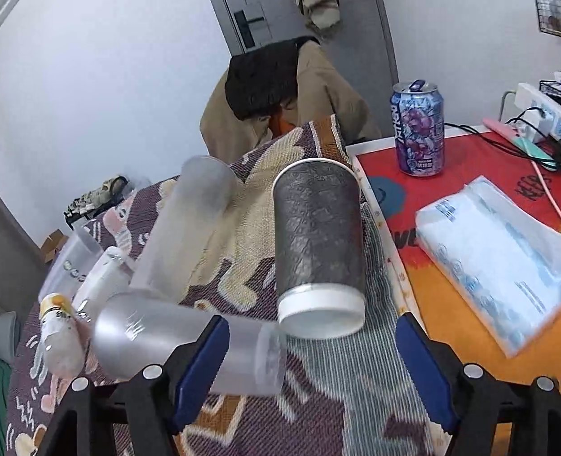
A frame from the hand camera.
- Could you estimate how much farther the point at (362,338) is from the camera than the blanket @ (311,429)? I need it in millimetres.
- Approximately 39 millimeters
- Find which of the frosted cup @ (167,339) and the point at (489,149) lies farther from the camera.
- The point at (489,149)
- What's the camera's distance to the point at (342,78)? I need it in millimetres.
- Approximately 632 millimeters
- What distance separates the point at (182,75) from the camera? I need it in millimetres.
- Approximately 1370 millimeters
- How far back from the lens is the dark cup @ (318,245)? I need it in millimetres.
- Approximately 189 millimeters
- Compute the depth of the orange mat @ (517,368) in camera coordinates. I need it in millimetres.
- Approximately 126 millimeters
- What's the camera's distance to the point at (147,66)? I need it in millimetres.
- Approximately 1302 millimeters
